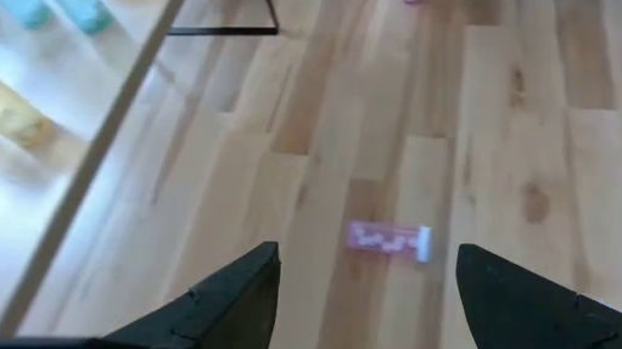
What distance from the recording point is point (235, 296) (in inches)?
2.84

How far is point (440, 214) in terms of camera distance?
1.028ft

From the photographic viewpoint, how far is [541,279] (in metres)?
0.079

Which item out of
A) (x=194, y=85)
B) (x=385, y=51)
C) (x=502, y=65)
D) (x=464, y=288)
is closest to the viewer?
(x=464, y=288)

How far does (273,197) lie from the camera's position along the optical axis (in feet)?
1.169

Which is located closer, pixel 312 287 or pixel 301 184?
pixel 312 287

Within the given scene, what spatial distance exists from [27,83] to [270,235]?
0.197 meters

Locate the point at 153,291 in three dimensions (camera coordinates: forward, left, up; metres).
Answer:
(0.338, 0.132, -0.099)

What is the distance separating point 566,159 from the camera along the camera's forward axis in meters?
0.311

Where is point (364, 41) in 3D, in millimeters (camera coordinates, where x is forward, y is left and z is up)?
(426, -58, 142)

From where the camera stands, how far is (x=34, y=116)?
0.237 meters

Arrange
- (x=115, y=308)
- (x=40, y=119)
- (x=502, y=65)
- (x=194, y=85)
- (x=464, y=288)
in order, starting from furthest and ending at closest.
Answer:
(x=194, y=85)
(x=502, y=65)
(x=115, y=308)
(x=40, y=119)
(x=464, y=288)

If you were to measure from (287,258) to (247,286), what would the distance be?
0.253m

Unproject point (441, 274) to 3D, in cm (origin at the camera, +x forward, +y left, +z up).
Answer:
(29.0, -9.9, -7.6)

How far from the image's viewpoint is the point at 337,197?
342mm

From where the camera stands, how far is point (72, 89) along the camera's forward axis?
0.253 m

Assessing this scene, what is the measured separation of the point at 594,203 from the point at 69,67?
0.385 metres

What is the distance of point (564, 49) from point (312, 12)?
0.270 metres

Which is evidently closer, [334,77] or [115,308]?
[115,308]

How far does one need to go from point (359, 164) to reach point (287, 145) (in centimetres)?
7.4

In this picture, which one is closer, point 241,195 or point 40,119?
point 40,119

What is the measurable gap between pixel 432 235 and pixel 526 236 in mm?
71

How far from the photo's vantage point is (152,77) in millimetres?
472
